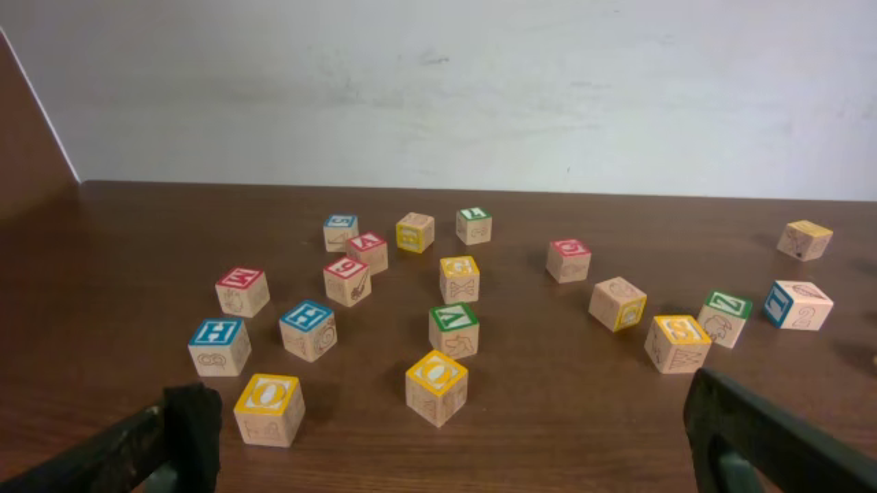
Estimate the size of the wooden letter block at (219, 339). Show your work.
True size ~ 4.1 cm
Edges: (219, 319), (219, 375)
Apparent size = 375 - 319 = 56 px
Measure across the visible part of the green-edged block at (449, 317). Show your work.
True size ~ 3.1 cm
Edges: (435, 320), (474, 313)
Apparent size = sqrt((474 - 435)**2 + (320 - 313)**2) = 40 px
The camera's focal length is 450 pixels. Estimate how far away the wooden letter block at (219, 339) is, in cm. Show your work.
Distance = focal length * true size / apparent size = 450 * 4.1 / 56 = 32.9 cm
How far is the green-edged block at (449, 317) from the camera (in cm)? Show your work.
Distance = focal length * true size / apparent size = 450 * 3.1 / 40 = 34.9 cm
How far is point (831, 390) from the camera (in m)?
0.322
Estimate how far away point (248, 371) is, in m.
0.333
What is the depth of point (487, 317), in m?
0.392
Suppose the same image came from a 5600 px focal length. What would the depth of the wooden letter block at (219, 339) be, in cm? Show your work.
Distance = focal length * true size / apparent size = 5600 * 4.1 / 56 = 410.0 cm
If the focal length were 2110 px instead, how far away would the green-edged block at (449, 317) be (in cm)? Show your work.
Distance = focal length * true size / apparent size = 2110 * 3.1 / 40 = 163.5 cm
